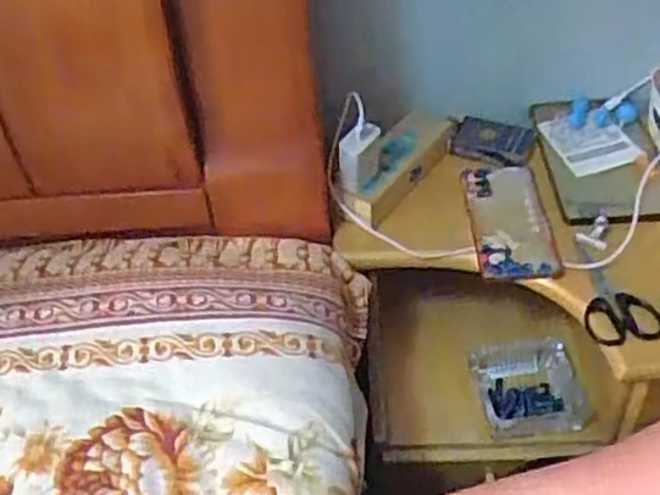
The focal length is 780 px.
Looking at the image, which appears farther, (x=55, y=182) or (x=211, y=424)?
(x=55, y=182)

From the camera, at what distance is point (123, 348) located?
67.2 cm

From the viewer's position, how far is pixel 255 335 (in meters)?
0.670

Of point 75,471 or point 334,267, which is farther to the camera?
point 334,267

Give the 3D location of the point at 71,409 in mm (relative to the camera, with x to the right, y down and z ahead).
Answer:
(-218, 136, 639)

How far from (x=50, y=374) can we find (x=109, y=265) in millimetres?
131

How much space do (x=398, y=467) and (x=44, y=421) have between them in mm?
365

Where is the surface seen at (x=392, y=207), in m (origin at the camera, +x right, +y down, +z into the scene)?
(0.066, -0.042, 0.833)

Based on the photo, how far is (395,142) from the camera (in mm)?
854

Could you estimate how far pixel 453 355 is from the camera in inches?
34.91

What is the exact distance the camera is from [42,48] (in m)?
0.646

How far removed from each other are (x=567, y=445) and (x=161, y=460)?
1.422ft

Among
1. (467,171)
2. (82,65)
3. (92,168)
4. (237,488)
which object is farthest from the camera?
(467,171)

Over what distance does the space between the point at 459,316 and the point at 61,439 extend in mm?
439

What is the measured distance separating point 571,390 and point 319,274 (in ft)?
1.050

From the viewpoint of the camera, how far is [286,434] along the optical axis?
2.027 ft

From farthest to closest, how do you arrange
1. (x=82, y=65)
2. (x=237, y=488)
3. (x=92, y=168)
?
1. (x=92, y=168)
2. (x=82, y=65)
3. (x=237, y=488)

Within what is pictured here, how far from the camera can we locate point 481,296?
842mm

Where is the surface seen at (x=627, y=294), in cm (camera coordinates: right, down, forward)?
(27.5, 4.4, 74.1)

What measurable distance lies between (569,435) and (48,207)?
1.908 feet

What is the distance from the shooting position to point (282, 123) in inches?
28.54

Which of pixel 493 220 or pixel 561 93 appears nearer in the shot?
pixel 493 220

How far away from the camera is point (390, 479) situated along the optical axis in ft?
2.638
